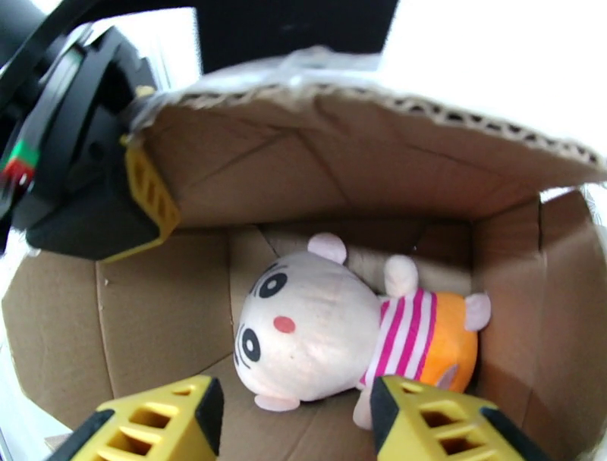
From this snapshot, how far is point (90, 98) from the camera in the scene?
0.064m

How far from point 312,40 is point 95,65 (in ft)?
0.201

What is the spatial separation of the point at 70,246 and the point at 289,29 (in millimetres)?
100

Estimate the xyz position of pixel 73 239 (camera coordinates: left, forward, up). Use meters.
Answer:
(0.077, 0.087, -0.002)

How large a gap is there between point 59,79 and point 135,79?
3.8cm

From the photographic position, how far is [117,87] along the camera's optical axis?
0.081m

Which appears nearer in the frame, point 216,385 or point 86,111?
point 86,111

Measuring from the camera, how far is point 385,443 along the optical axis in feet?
0.243

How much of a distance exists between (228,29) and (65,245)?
91 millimetres

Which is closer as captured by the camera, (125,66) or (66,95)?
(66,95)

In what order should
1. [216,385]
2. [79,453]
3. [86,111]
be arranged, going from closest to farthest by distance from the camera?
[79,453], [86,111], [216,385]

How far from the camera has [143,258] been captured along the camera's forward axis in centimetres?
18.3

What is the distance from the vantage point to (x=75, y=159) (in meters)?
0.063

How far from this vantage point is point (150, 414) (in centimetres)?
6.7

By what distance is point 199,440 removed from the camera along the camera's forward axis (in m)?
0.065

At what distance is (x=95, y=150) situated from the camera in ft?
0.231

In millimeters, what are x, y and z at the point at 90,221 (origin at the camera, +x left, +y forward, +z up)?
(62, 79, 3)

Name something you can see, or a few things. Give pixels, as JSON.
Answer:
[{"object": "little plush doll", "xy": [319, 333]}]
